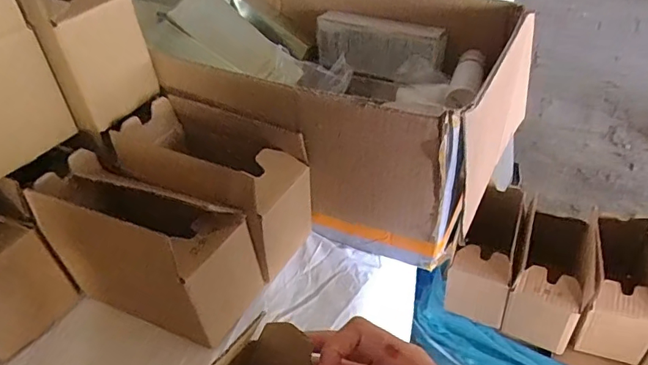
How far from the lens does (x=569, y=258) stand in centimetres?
74.4

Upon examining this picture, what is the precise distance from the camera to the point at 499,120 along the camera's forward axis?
68.2 centimetres

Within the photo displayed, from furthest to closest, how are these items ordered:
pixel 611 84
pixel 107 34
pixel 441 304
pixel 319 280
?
pixel 611 84
pixel 441 304
pixel 319 280
pixel 107 34

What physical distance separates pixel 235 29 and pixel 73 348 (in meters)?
0.444

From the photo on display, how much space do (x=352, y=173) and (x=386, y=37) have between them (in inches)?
11.53

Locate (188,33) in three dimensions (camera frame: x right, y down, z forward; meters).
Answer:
(-0.189, -0.207, 0.684)

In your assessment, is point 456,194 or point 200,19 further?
point 200,19

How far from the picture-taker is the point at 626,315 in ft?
2.109

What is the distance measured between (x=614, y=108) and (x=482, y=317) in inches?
73.10

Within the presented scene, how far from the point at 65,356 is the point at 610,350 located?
2.393 feet

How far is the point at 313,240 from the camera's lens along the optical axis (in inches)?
23.73

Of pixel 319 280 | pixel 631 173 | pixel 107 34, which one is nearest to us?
pixel 107 34

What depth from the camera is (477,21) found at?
706 millimetres

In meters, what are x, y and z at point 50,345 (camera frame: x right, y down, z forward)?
(-0.281, 0.168, 0.496)

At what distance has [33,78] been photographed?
46.1 cm

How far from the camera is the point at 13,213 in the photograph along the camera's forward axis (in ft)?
1.548

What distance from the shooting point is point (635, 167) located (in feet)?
5.888

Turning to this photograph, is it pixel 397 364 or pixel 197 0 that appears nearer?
pixel 397 364

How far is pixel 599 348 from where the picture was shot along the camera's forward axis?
0.701 m

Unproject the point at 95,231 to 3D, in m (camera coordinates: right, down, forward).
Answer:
(-0.204, 0.044, 0.435)

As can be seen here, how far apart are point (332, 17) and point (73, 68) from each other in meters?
0.415

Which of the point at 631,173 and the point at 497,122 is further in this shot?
the point at 631,173

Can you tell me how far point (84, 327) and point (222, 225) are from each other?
198 mm
